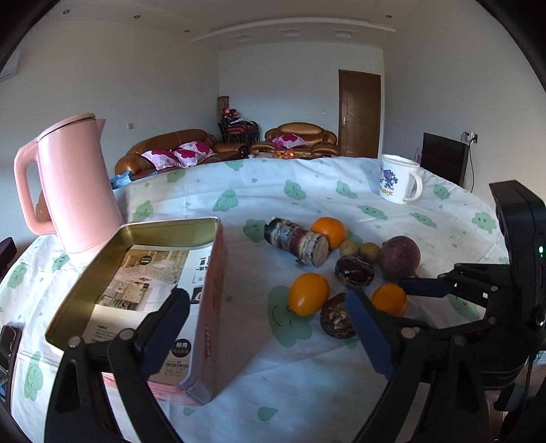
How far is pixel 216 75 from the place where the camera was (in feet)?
11.648

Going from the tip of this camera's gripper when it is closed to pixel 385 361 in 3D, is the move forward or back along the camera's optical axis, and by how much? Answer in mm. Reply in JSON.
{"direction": "back", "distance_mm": 70}

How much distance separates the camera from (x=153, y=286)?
0.671ft

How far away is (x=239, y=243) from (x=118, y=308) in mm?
177

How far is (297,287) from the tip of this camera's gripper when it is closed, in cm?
5.1

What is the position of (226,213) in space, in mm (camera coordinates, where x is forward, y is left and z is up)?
(362, 72, 34)

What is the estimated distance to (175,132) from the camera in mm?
2734

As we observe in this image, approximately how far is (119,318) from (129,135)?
2939 millimetres

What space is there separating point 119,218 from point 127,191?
102 millimetres

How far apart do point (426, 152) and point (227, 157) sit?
2.559 meters

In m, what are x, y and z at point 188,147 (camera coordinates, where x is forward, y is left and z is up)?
(2.665, 1.123, 1.235)

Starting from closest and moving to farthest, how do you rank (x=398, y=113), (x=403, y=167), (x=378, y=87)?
1. (x=403, y=167)
2. (x=398, y=113)
3. (x=378, y=87)

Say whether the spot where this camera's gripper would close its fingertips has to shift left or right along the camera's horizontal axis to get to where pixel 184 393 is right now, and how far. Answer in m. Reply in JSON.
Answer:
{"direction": "left", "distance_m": 0.046}

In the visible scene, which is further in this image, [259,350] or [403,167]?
[403,167]

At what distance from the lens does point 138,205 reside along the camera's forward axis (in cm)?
37.1

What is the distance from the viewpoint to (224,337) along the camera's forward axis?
158 mm

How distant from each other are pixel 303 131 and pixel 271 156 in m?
1.750

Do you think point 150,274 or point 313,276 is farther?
point 150,274

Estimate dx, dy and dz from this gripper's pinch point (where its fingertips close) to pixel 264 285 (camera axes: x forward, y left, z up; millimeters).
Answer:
(81, 2, -19)

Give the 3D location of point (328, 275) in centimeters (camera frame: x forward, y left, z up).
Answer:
(22.1, -6.8, -4.7)

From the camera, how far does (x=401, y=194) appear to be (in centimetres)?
38.3

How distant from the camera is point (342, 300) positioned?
0.514 ft

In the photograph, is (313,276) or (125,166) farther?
(125,166)

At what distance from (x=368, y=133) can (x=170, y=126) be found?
3.725 m

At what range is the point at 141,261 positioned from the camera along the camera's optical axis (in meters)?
0.240

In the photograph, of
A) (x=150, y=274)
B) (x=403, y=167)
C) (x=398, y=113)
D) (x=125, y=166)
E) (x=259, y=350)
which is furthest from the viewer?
(x=398, y=113)

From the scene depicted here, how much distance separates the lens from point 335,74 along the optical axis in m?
3.103
